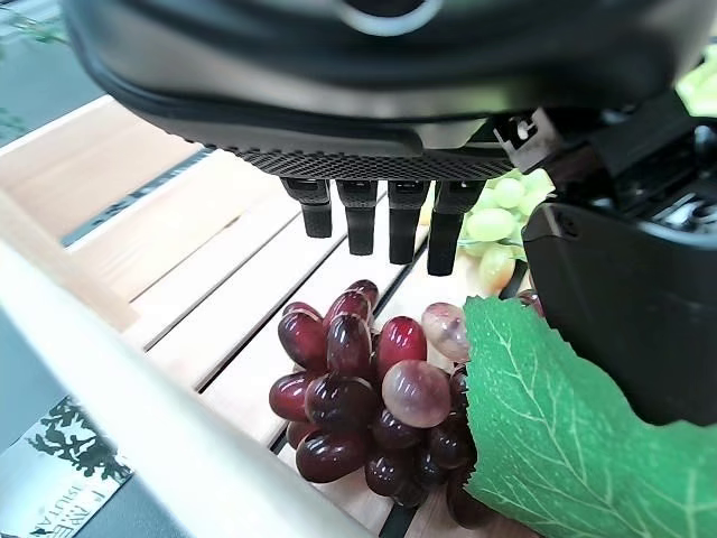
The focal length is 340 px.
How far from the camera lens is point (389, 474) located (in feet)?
0.428

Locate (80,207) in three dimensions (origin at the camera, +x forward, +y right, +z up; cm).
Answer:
(24.4, -21.2, 5.2)

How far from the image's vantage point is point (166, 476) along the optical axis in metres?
0.085

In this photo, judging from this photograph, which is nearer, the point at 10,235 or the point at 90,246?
the point at 10,235

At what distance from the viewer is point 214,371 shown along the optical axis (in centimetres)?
20.0

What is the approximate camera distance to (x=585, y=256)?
0.199ft

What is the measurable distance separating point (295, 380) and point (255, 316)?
0.291 ft

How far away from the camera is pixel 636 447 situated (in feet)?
0.228

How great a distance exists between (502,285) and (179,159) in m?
0.270

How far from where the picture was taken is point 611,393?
0.235 feet

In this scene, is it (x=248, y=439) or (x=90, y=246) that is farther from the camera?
(x=90, y=246)

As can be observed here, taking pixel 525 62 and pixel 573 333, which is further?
pixel 573 333

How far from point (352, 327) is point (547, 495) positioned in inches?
3.43

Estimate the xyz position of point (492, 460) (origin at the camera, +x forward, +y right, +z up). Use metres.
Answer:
(0.097, 0.033, -0.051)

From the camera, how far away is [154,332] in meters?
0.231

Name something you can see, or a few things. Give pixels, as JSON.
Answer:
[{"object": "red grapes", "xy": [361, 395]}]

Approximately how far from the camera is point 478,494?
0.105 metres

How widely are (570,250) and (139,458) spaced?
0.114 m
